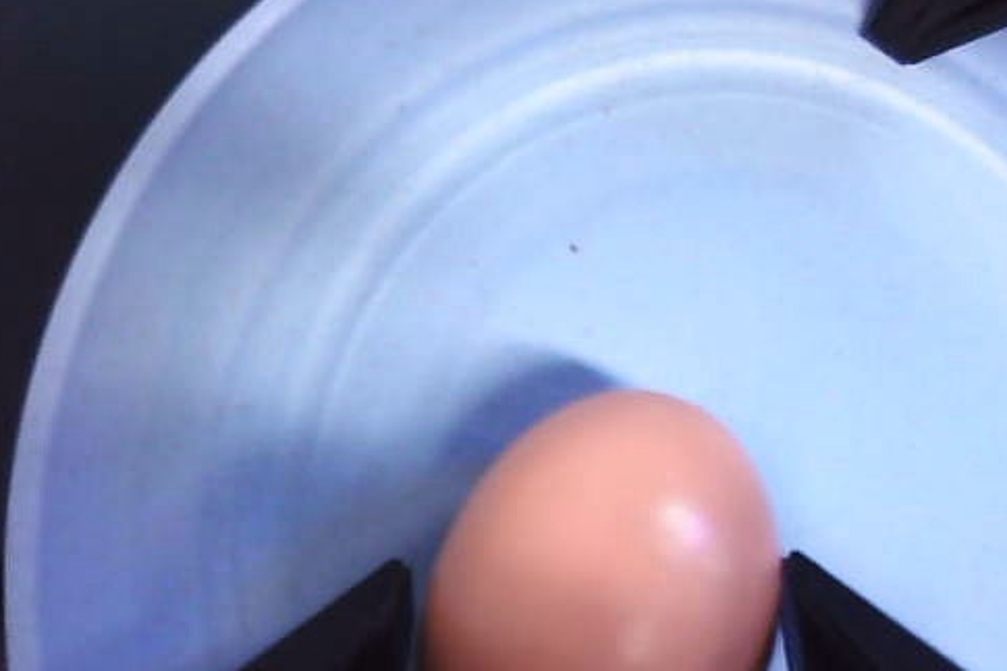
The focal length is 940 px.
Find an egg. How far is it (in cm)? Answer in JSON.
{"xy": [599, 615], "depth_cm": 10.5}
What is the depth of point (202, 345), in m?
0.127
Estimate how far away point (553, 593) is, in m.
0.106
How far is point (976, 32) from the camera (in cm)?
14.4
